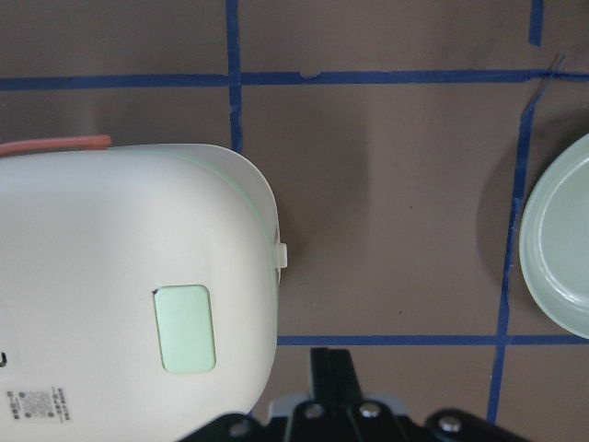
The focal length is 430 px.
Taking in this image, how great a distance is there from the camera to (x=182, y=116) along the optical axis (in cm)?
35.8

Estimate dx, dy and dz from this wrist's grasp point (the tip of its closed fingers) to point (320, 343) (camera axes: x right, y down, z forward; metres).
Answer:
(0.009, 0.060, 0.245)

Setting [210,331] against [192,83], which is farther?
[192,83]

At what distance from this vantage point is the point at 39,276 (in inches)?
7.70

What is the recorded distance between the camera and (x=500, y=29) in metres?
0.338

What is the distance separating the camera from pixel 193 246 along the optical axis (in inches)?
7.64

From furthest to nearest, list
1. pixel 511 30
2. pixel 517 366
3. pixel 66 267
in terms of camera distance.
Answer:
1. pixel 517 366
2. pixel 511 30
3. pixel 66 267

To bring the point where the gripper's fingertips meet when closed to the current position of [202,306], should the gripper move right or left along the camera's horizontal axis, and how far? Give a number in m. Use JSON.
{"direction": "left", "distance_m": 0.056}

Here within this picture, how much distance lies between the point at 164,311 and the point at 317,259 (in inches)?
8.05

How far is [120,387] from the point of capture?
0.204 meters

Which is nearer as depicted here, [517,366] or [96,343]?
[96,343]

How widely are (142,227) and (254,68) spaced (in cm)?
20.4

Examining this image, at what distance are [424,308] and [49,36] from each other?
39.9 cm

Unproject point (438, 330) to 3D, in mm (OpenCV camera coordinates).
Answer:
(130, 105, 400)

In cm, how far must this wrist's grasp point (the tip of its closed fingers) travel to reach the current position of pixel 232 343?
6.3

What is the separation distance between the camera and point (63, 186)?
195 mm

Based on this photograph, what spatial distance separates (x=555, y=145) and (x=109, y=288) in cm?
35.8

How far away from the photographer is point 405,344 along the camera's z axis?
404 millimetres

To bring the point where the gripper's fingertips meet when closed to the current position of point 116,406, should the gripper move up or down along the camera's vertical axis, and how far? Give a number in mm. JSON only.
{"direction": "down", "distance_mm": 32}

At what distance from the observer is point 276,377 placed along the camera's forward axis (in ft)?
1.361

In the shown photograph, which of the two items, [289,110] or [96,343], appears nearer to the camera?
[96,343]

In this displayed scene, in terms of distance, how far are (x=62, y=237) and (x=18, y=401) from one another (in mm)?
87

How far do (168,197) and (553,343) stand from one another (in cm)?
38.7

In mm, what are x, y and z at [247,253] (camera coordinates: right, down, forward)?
(-25, 17, 204)

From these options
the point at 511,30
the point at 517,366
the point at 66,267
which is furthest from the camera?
the point at 517,366

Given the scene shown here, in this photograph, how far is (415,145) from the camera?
36.1 cm

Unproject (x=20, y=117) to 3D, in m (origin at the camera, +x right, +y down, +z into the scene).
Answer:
(-0.238, -0.086, 0.360)
